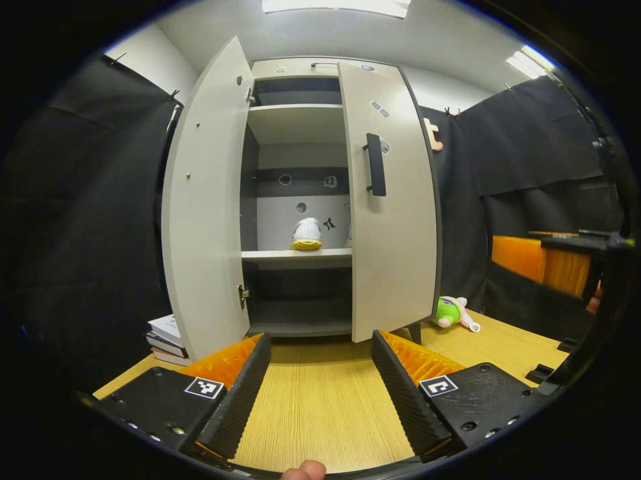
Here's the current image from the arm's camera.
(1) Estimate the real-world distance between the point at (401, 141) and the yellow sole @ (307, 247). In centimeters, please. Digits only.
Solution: 34.8
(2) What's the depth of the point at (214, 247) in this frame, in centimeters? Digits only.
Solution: 31.6
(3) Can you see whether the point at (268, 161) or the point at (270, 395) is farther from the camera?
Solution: point at (268, 161)
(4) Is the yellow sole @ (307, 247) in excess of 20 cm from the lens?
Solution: Yes
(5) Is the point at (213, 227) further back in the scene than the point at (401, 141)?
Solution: No
